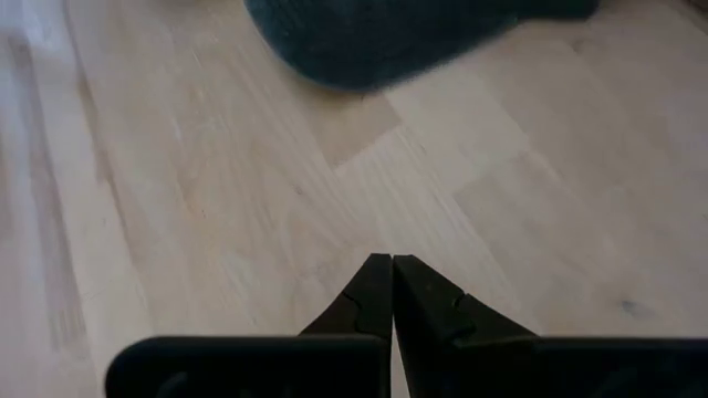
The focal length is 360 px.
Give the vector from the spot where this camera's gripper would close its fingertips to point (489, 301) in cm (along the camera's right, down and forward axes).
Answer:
(5.2, 2.8, 5.8)

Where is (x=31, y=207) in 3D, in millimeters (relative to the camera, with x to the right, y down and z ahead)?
(-244, 4, 268)

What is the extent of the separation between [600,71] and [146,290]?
284 mm

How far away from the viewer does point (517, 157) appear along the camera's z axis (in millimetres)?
181

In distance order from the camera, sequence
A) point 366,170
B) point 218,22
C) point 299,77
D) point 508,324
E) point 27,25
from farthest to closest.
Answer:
point 27,25 > point 218,22 > point 299,77 > point 366,170 > point 508,324

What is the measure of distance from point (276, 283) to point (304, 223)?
0.037 metres

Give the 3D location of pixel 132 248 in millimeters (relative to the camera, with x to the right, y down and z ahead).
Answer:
(-145, 30, 232)

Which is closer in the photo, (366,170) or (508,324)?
(508,324)

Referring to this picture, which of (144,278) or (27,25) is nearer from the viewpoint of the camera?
(144,278)

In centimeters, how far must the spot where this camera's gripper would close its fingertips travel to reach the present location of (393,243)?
7.8

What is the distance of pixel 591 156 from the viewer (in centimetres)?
17.1

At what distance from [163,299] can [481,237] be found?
187 mm

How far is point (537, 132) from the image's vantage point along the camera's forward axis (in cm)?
18.1

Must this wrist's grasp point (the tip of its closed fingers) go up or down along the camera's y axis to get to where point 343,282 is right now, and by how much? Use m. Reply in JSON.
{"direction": "down", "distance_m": 0.024}

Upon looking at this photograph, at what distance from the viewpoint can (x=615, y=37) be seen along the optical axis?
7.19 inches

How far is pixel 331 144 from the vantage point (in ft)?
0.696

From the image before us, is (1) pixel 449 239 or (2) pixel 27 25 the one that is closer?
(1) pixel 449 239

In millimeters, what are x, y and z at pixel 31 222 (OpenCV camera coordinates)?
(-240, 15, 264)

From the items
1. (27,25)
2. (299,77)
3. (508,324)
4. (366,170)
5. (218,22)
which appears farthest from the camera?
(27,25)

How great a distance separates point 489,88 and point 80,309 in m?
0.286

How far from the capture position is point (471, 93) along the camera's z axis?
19.6cm

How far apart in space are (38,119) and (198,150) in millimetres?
170

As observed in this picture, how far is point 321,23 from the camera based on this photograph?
0.200 meters

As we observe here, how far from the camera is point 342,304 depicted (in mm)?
70

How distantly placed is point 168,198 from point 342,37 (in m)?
0.150

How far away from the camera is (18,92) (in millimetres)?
311

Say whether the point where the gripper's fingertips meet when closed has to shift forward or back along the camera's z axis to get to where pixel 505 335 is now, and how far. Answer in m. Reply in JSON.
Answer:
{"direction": "back", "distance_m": 0.051}
